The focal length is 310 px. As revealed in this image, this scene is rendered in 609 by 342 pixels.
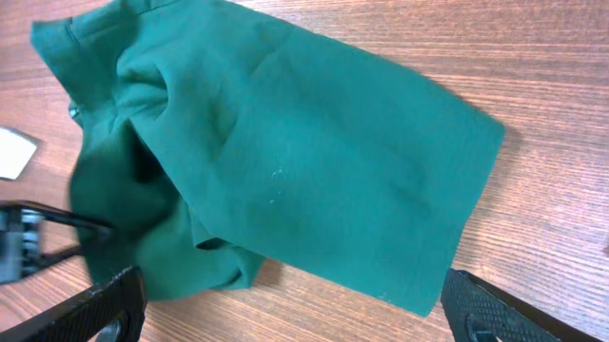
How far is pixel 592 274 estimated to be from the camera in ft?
0.648

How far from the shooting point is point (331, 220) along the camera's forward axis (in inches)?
9.68

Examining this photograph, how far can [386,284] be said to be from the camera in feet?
0.769

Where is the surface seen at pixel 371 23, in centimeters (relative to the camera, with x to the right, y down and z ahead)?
(5.9, -12.3, 25.7)

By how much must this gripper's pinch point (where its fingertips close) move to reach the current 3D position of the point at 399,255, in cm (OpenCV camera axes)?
(7.4, 2.9, 13.7)

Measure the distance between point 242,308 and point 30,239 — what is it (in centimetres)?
19.3

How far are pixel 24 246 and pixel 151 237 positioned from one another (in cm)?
10.1

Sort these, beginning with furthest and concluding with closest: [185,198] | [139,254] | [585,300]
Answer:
[139,254] > [185,198] > [585,300]

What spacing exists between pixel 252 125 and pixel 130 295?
192 mm

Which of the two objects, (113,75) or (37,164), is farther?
(37,164)

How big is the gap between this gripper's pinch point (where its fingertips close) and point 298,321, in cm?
21.2

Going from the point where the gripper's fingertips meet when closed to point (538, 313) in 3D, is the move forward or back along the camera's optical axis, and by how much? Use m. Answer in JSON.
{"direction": "back", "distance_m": 0.029}

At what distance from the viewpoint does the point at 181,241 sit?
12.35 inches

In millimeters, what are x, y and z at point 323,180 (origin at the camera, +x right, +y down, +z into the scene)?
(17, 9, 248)

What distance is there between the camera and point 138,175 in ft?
1.054

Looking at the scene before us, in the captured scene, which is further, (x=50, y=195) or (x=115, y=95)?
(x=50, y=195)

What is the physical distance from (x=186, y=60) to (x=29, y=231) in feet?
0.648

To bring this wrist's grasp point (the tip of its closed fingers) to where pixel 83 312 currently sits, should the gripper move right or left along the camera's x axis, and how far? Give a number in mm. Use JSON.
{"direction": "left", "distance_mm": 48}

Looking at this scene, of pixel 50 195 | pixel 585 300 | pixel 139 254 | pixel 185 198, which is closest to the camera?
pixel 585 300

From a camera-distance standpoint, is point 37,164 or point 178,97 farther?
point 37,164

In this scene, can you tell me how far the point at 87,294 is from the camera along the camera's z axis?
2.81 inches

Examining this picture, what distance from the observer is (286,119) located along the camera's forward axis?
0.842ft

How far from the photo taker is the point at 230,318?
1.015 ft

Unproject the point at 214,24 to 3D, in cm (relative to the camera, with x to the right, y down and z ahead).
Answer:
(-8.0, -13.6, 28.5)

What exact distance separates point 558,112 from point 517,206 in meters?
0.069

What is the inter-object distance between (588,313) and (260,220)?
0.767 ft

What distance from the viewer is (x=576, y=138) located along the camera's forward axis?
20.2 centimetres
